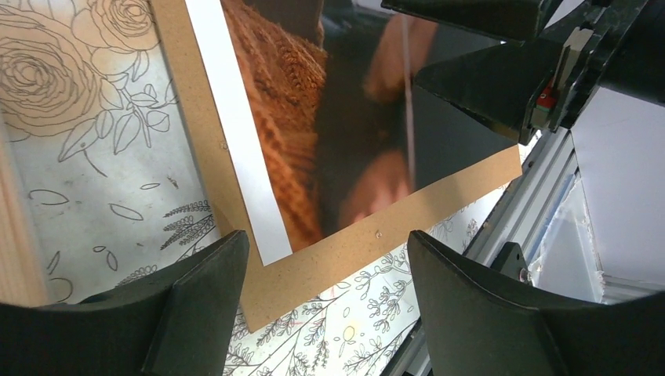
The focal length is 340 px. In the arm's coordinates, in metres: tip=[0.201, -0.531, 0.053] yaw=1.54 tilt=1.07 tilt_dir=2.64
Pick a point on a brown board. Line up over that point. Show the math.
Brown board: pixel (393, 228)
Going straight down, the gripper lands at: (290, 229)
Gap right in the picture ≈ 0.079 m
Gap up in the picture ≈ -0.004 m
Picture right, in the arm's axes = (cos(yaw), sin(yaw)) = (cos(1.54), sin(1.54)) = (0.031, 1.000)
Picture up, in the arm's axes = (-sin(yaw), cos(yaw)) = (-1.000, 0.031)
Move = gap right × picture right + gap up × picture up = 0.079 × (0.031, 1.000) + (-0.004) × (-1.000, 0.031) = (0.006, 0.079) m
Target = tip + move = (0.201, -0.531) + (0.006, 0.079) = (0.207, -0.452) m
Distance to move = √(0.006² + 0.079²) = 0.079 m
Lined up to begin with (within 0.02 m)? 0.079 ≥ 0.02, so no
